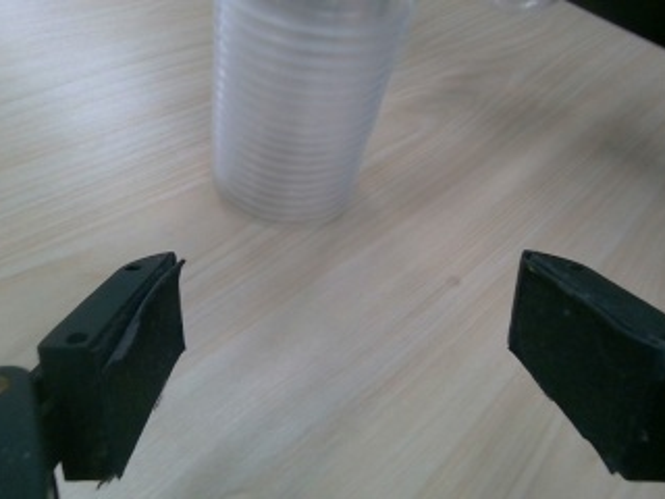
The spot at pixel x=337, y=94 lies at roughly 16.0 cm from the camera.
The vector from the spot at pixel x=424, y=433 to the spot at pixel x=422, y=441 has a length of 0.3 cm.
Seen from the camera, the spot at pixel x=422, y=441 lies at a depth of 16.2 cm.
